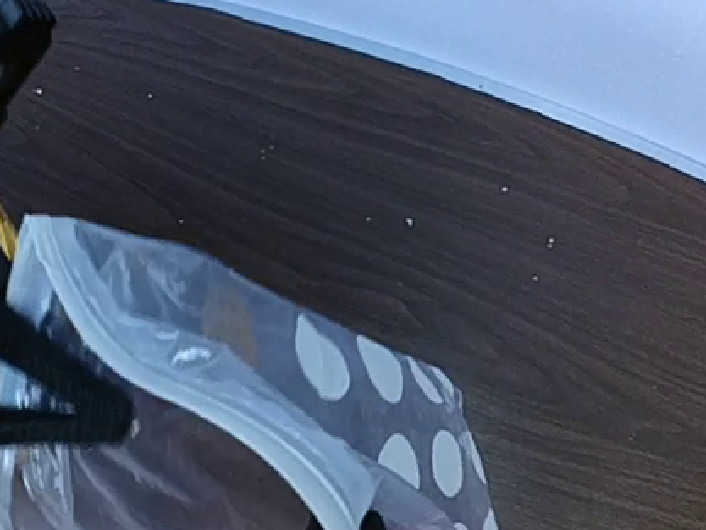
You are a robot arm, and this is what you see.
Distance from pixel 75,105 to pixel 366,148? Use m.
0.296
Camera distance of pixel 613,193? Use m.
0.454
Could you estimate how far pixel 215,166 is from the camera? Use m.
0.471
